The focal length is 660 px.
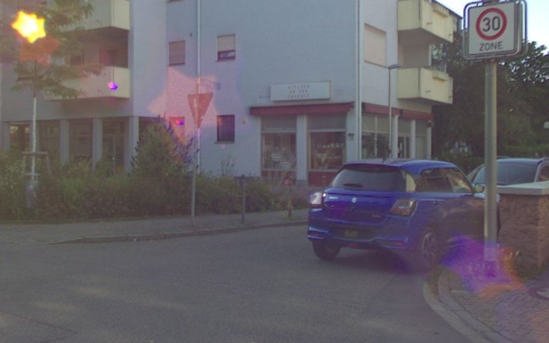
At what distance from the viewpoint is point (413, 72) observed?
27055 millimetres

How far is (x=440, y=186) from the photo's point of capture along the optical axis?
9.22 m

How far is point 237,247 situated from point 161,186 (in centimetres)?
575

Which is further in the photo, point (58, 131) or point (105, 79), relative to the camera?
point (58, 131)

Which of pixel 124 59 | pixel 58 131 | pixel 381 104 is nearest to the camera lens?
pixel 381 104

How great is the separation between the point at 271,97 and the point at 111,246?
1625cm

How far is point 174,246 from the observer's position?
10195 mm

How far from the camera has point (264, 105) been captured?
84.7 ft

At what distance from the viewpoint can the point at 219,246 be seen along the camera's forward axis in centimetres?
1012

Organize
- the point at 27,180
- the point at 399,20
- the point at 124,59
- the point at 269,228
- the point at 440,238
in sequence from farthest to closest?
the point at 124,59 → the point at 399,20 → the point at 27,180 → the point at 269,228 → the point at 440,238

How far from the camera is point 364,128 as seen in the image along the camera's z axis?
2515 cm

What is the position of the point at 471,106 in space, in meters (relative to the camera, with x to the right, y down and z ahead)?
(9.38, -3.06, 31.83)

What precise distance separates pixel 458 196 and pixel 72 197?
27.5 ft

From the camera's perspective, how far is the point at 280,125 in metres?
25.8

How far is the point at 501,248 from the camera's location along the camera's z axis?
9.63 meters

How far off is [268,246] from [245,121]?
54.8 ft

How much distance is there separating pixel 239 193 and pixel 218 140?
10.4m

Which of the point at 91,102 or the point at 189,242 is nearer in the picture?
the point at 189,242

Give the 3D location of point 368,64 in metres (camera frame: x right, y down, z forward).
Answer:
(3.52, -3.93, 25.01)

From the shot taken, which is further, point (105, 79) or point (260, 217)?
point (105, 79)

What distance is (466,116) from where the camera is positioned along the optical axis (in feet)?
101

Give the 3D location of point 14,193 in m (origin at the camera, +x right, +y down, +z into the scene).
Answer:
(-5.61, 0.45, 14.01)

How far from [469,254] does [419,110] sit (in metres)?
21.2
